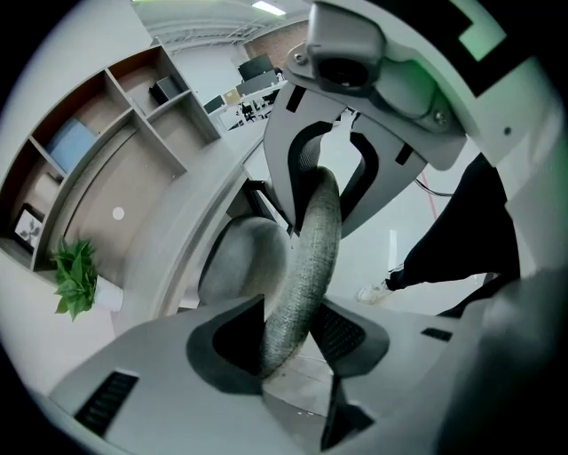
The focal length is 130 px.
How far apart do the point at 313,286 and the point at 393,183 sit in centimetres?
7.5

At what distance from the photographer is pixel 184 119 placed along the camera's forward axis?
45.8cm

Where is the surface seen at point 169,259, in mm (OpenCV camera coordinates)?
(-246, 68, 231)

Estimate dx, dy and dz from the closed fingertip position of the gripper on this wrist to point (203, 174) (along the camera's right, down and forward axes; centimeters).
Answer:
(-26.6, -22.6, 26.7)

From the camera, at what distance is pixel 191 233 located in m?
0.248

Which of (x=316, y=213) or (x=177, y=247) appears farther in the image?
(x=177, y=247)

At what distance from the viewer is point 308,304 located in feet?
0.226

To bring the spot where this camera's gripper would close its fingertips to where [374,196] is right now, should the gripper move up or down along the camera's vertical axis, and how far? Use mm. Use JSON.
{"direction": "up", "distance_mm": 72}

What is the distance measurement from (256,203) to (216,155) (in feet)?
0.799

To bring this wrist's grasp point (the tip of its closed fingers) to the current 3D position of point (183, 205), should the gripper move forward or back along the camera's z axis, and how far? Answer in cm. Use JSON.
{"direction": "forward", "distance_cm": 21.3}

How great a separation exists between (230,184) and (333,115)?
367 mm

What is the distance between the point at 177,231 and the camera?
27.2 cm

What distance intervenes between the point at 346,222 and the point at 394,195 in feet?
0.122

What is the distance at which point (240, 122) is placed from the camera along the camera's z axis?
3.061m

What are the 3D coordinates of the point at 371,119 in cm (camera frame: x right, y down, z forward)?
(4.2, -5.3, 4.7)

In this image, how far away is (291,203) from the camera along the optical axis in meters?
0.101

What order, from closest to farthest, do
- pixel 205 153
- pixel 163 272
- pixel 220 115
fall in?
pixel 163 272 < pixel 205 153 < pixel 220 115

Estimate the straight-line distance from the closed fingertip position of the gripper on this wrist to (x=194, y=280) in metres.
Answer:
0.850

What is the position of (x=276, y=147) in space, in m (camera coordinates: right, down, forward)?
(-0.005, -0.049, 0.074)

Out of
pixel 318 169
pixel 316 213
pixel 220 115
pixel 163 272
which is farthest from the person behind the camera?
pixel 220 115

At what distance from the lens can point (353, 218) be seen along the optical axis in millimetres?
88

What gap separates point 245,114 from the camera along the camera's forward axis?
273.4 centimetres

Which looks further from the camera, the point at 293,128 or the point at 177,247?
the point at 177,247

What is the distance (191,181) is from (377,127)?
0.508 meters

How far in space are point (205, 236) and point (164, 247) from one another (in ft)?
0.352

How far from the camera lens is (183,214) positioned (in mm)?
297

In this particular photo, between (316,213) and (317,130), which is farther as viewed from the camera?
(316,213)
